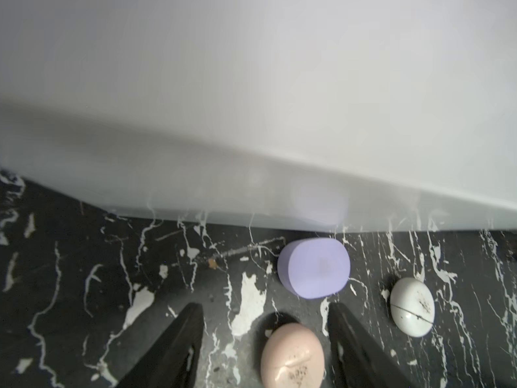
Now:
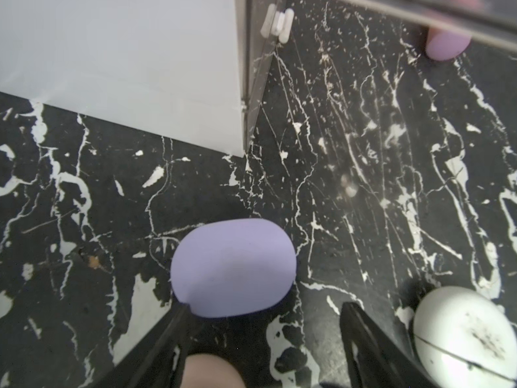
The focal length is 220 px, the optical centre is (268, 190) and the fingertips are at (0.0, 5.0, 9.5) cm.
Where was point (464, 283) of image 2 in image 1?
[411, 275]
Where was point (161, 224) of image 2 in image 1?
[257, 237]
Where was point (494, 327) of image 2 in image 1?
[427, 298]
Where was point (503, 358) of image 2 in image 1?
[429, 313]
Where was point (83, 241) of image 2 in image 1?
[204, 248]
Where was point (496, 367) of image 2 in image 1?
[427, 318]
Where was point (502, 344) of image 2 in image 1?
[429, 306]
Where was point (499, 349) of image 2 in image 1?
[428, 308]
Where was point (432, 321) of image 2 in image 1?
[401, 296]
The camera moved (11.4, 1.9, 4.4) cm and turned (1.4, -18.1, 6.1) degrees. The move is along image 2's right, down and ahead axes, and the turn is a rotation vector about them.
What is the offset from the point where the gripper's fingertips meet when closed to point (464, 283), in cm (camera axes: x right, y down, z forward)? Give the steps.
Match in image 1: (411, 275)
Lens distortion: small
Corrected for the turn = (411, 275) rotated by (-1.4, 18.1, -6.1) degrees = (557, 286)
Disparity in x = 557 − 464 = 93 px
Pixels from centre = 557 − 268 = 289 px
Depth = (focal length × move right − pixels from centre × move ahead) ÷ disparity = (220 × 11.4 − 289 × 4.4) ÷ 93 = (2508 − 1271.6) ÷ 93 = 1236.4 ÷ 93 = 13.3 cm
Right of the camera ≈ 12.0 cm
Down from the camera ≈ 5.3 cm
From the fingertips = (right, down, depth) − fingertips = (12.0, 5.3, 13.3) − (0.0, 5.0, 9.5) = (12.0, 0.3, 3.8) cm
Would closing now pinch that exact spot? no
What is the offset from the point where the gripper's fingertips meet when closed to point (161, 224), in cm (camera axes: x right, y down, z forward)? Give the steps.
Match in image 1: (257, 237)
Lens distortion: small
Corrected for the turn = (257, 237) rotated by (-1.4, 18.1, -6.1) degrees = (334, 242)
Disparity in x = 334 − 161 = 173 px
Pixels from centre = 334 − 268 = 66 px
Depth = (focal length × move right − pixels from centre × move ahead) ÷ disparity = (220 × 11.4 − 66 × 4.4) ÷ 173 = (2508 − 290.4) ÷ 173 = 2217.6 ÷ 173 = 12.8 cm
Right of the camera = (x − centre x) × depth ÷ focal length = (161 − 268) × 12.8 ÷ 220 = -6.2 cm
Down from the camera = (y − centre y) × depth ÷ focal length = (224 − 190) × 12.8 ÷ 220 = 2.0 cm
From the fingertips = (right, down, depth) − fingertips = (-6.2, 2.0, 12.8) − (0.0, 5.0, 9.5) = (-6.2, -3.0, 3.3) cm
Would closing now pinch that exact spot? no
